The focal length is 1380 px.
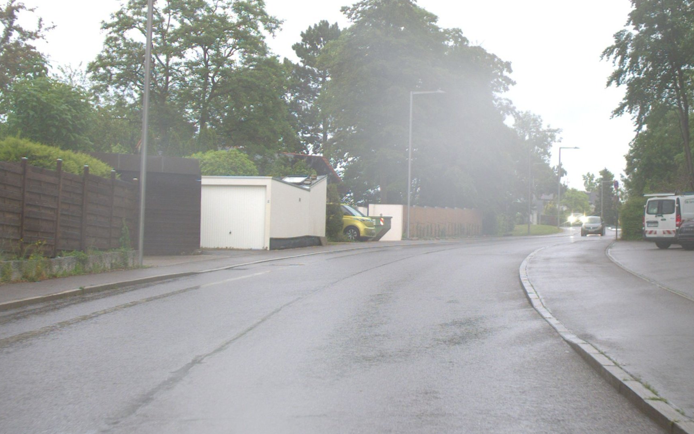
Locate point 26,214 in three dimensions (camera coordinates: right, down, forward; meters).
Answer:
(-5.81, -0.04, 25.00)

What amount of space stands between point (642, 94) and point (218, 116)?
23.2 m

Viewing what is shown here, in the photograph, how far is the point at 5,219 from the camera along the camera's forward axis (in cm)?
2390

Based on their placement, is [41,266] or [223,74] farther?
[223,74]

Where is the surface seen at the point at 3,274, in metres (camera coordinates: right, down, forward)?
(-5.71, 0.95, 22.93)

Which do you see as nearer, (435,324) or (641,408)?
(641,408)

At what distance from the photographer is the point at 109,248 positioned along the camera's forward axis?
3008cm

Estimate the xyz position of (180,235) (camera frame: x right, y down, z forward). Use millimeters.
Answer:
(-5077, 557, 42248)

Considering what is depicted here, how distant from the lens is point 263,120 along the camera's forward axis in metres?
78.2

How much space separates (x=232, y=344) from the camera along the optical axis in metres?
15.5

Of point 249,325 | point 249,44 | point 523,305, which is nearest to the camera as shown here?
point 249,325

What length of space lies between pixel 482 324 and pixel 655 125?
53.2m

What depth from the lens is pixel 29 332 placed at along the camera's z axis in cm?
1638

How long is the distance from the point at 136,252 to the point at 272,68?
151 ft

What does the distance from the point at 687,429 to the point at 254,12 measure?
69.6 metres

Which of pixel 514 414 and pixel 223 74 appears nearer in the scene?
pixel 514 414

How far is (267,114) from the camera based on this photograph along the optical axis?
252 ft

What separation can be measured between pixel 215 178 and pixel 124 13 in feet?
99.9

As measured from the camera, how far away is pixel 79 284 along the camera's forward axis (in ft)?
79.4

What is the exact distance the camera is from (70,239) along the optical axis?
2736 centimetres

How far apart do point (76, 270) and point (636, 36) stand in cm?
4716

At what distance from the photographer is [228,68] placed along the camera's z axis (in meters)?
73.6

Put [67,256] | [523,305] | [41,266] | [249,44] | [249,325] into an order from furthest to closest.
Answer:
[249,44], [67,256], [41,266], [523,305], [249,325]
